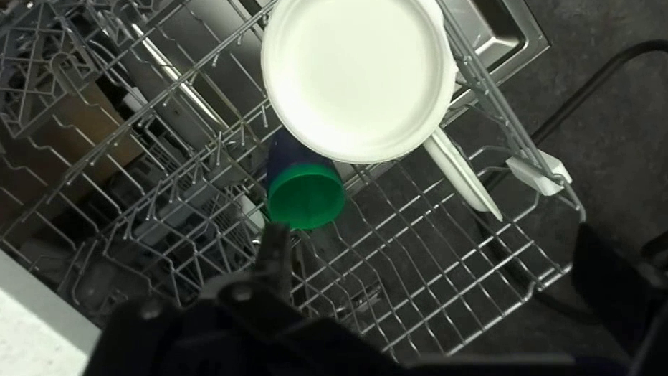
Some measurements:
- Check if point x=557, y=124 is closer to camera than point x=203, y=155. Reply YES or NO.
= NO
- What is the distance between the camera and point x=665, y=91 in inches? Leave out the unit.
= 50.6
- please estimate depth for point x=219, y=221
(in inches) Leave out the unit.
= 24.5
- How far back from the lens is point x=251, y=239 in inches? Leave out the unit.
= 24.7
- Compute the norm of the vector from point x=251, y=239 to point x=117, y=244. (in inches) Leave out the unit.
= 6.0
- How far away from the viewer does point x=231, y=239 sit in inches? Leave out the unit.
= 24.9
